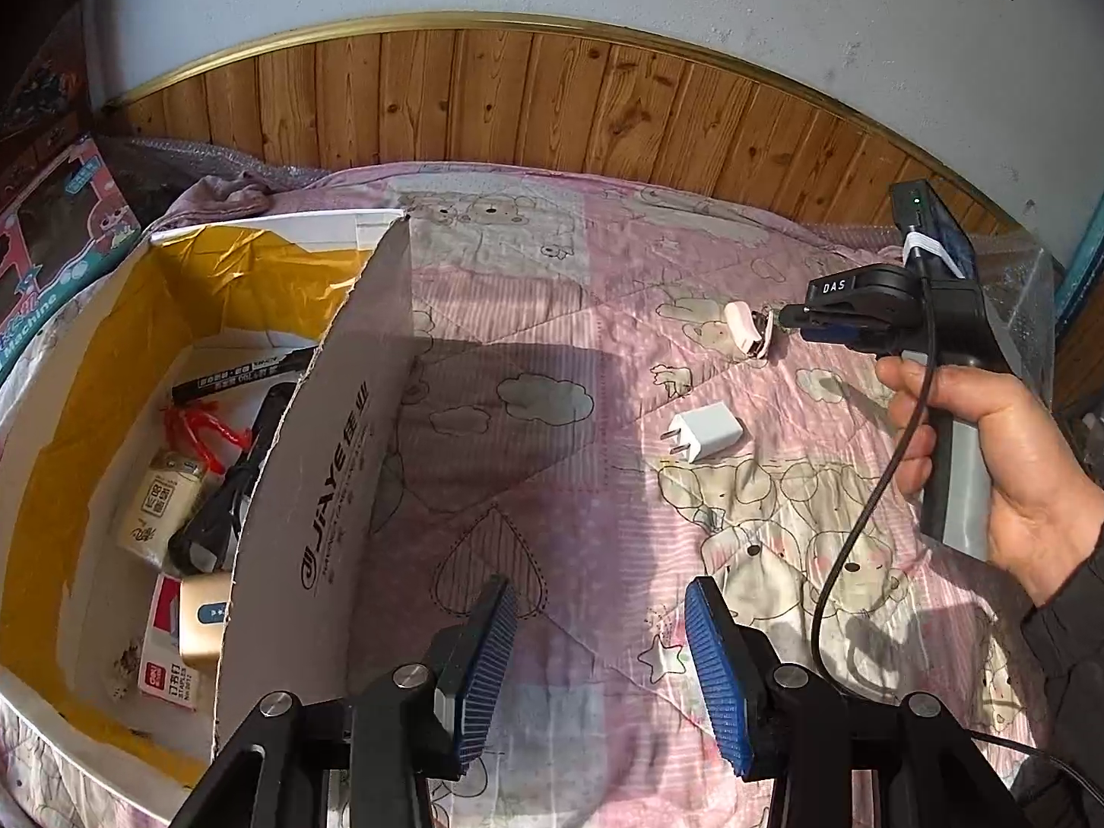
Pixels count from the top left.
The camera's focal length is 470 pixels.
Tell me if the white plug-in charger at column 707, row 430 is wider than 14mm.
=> yes
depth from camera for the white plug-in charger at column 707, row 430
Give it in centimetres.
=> 31.5cm
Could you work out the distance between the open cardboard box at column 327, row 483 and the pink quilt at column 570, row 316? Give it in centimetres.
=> 26.1cm
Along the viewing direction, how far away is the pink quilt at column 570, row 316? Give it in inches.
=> 15.0in
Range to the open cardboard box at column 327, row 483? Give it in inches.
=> 7.0in
